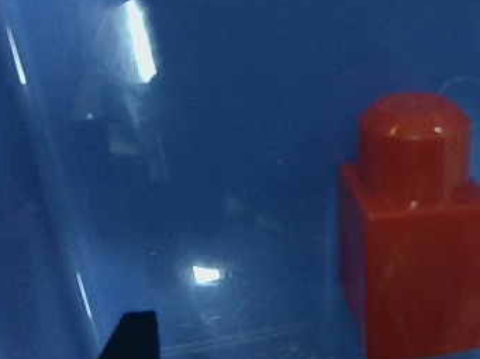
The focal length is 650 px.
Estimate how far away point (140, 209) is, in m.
0.166
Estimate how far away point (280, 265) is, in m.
0.177
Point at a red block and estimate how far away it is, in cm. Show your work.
Position in the image: (420, 234)
Edges: (418, 93), (418, 358)
Span in the image = 358 - 93 = 265 px
Physical span ~ 6.3 cm
Distance = focal length * physical span / span in the image = 650 * 6.3 / 265 = 15.5 cm
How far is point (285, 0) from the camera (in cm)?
15.8
